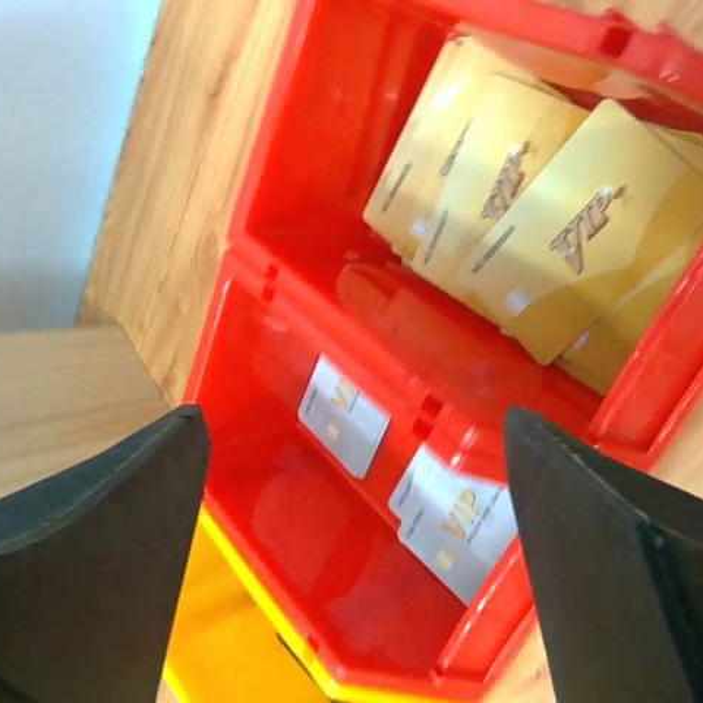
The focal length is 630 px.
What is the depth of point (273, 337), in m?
0.308
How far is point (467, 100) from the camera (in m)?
0.254
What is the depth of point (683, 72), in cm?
14.7
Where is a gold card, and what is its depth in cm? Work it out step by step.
Position in the image: (618, 201)
Edges: (536, 178), (643, 276)
Span in pixels = sqrt((643 - 536)^2 + (276 - 178)^2) = 145 px
True span: about 5.3 cm
Distance = focal length * true span / span in pixels = 630 * 5.3 / 145 = 23.0 cm
